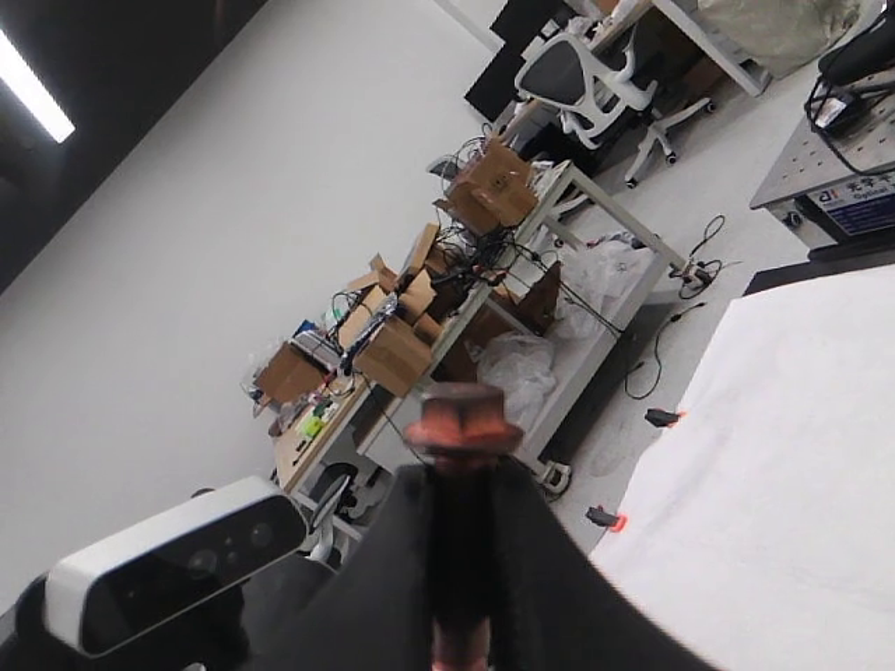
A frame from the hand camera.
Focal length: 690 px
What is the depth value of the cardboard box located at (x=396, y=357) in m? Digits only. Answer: 2.41
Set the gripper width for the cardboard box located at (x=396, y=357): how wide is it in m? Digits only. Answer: 0.22
